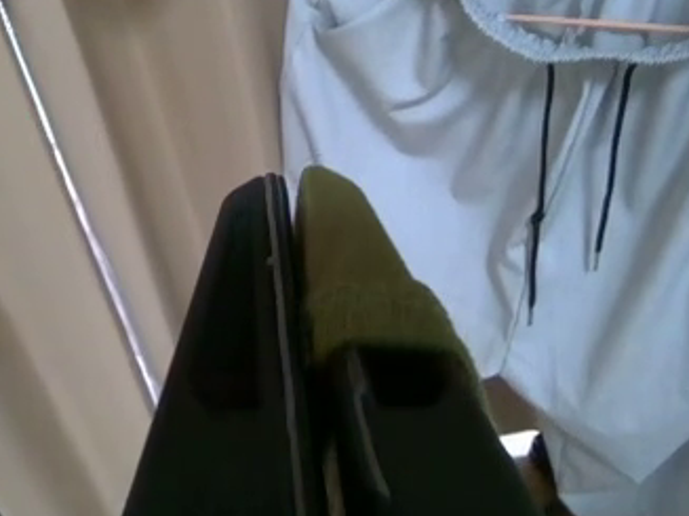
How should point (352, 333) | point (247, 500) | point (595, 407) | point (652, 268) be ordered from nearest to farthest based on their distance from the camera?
1. point (247, 500)
2. point (352, 333)
3. point (652, 268)
4. point (595, 407)

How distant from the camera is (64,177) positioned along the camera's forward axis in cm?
58.6

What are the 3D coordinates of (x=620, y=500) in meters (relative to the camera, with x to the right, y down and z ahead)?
(0.304, 0.270, 0.839)

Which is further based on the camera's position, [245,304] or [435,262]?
[435,262]

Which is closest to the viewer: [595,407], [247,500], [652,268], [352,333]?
[247,500]

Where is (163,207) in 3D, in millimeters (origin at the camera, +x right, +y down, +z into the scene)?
(-191, -55, 713)

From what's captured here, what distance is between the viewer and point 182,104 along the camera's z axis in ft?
2.144

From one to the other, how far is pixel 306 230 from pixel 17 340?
74.2 centimetres

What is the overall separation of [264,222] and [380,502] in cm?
5.4

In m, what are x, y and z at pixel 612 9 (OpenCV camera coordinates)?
(0.180, -0.170, 0.495)

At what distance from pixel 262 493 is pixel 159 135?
649 mm

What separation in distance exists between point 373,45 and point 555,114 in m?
0.152

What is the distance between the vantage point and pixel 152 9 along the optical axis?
59.0cm

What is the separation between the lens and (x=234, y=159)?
681mm

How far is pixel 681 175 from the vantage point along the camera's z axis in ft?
1.693

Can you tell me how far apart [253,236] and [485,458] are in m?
0.050

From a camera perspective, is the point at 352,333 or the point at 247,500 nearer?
the point at 247,500

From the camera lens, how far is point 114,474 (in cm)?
94.9

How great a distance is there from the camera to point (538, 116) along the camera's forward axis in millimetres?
539

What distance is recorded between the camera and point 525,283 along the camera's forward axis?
62.8 centimetres

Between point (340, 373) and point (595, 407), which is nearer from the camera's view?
point (340, 373)

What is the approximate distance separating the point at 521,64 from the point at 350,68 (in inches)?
5.65

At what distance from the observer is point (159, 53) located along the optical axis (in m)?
0.622
